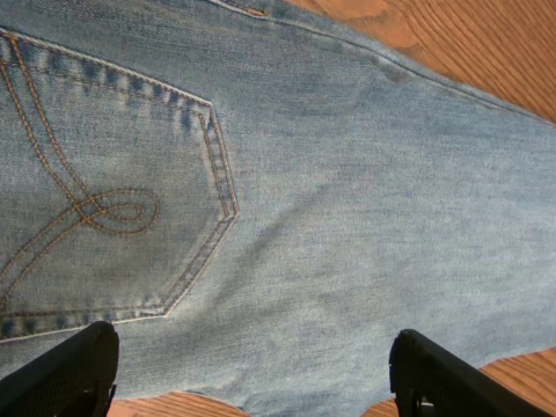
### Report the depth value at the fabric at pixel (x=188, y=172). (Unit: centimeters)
20.3

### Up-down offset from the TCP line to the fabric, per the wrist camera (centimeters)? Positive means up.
0.1

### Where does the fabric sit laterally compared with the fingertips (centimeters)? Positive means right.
-3.6

